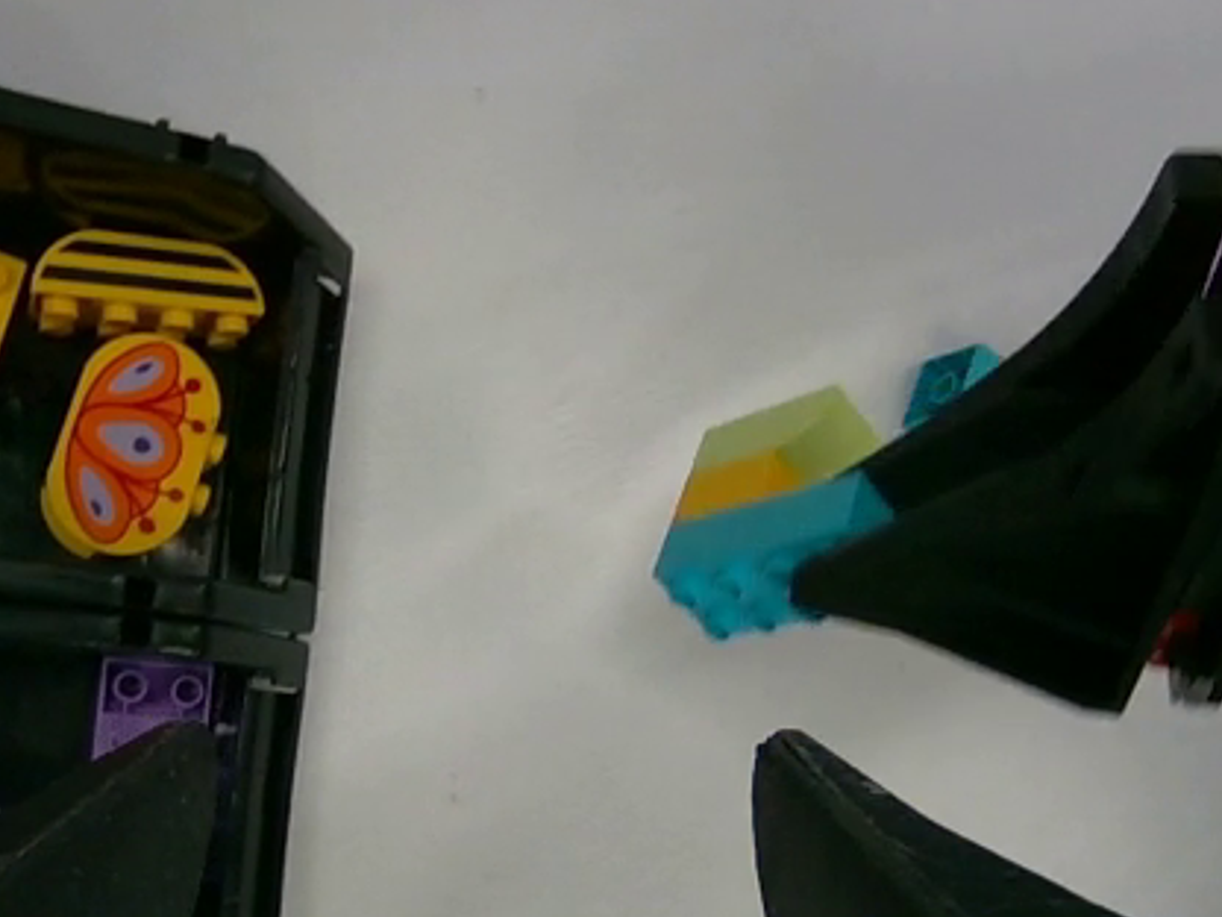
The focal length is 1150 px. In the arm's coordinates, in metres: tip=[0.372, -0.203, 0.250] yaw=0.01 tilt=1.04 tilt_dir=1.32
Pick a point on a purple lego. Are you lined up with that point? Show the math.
Purple lego: pixel (148, 692)
Spot straight below the gripper: (227, 740)
Offset right in the picture ≈ -0.019 m
Offset up in the picture ≈ 0.013 m
Picture right, in the arm's axes = (cos(yaw), sin(yaw)) = (cos(0.01), sin(0.01)) = (1.000, 0.010)
Picture up, in the arm's axes = (-sin(yaw), cos(yaw)) = (-0.010, 1.000)
Move = offset right * picture right + offset up * picture up = -0.019 * (1.000, 0.010) + 0.013 * (-0.010, 1.000) = (-0.019, 0.013) m
Goal = tip + move = (0.372, -0.203) + (-0.019, 0.013) = (0.353, -0.190) m
Length of the move = sqrt((-0.019)^2 + 0.013^2) = 0.023 m
Lined up (within 0.02 m)? 0.023 >= 0.02, so no
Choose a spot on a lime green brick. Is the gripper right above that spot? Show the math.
Lime green brick: pixel (818, 433)
Spot straight below the gripper: (227, 740)
Offset right in the picture ≈ 0.146 m
Offset up in the picture ≈ 0.086 m
Picture right, in the arm's axes = (cos(yaw), sin(yaw)) = (cos(0.01), sin(0.01)) = (1.000, 0.010)
Picture up, in the arm's axes = (-sin(yaw), cos(yaw)) = (-0.010, 1.000)
Move = offset right * picture right + offset up * picture up = 0.146 * (1.000, 0.010) + 0.086 * (-0.010, 1.000) = (0.145, 0.087) m
Goal = tip + move = (0.372, -0.203) + (0.145, 0.087) = (0.517, -0.116) m
Length of the move = sqrt(0.145^2 + 0.087^2) = 0.169 m
Lined up (within 0.02 m)? 0.169 >= 0.02, so no
